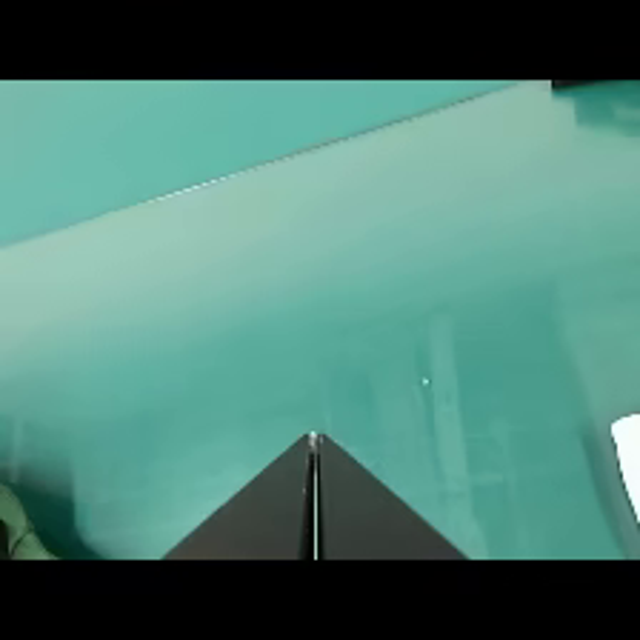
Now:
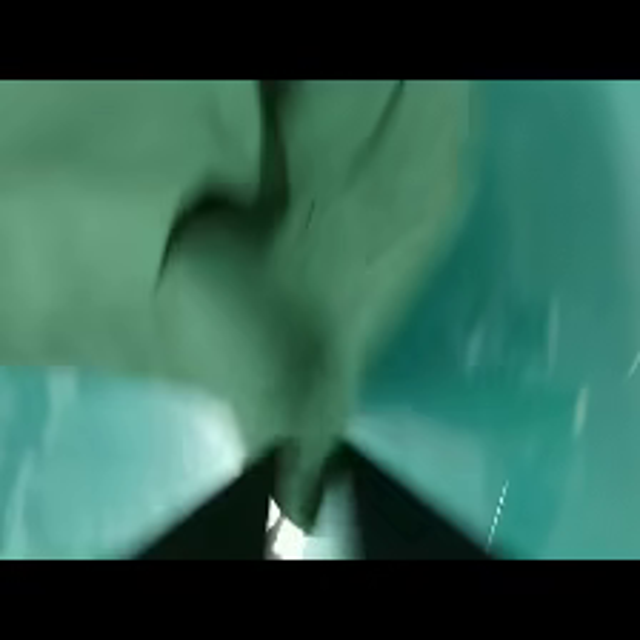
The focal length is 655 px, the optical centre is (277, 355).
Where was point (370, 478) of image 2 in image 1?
on the gripper
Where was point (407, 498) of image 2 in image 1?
on the gripper
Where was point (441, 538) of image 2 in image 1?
on the gripper
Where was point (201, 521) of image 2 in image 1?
on the gripper
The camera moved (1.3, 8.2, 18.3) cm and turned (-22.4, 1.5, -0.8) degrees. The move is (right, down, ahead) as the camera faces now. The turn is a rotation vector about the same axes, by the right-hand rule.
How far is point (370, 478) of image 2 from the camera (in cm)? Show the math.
Same point in image 1: it moves with the camera, so can't triangulate
Depth ≈ 13.7 cm
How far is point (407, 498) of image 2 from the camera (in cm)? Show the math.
Same point in image 1: it moves with the camera, so can't triangulate
Depth ≈ 12.7 cm
